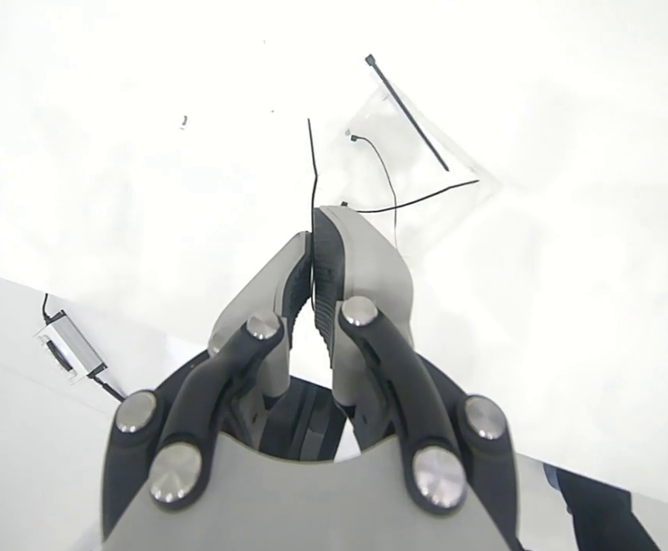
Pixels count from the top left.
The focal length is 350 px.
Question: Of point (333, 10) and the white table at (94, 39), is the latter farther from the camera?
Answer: Yep.

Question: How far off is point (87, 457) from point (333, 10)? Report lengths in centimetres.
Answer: 213 centimetres.

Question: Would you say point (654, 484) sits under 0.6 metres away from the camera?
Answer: Yep.

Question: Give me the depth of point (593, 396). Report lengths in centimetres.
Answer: 29 centimetres.

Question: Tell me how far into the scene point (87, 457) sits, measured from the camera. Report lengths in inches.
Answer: 66 inches.

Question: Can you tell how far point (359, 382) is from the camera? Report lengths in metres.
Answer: 0.09 metres.

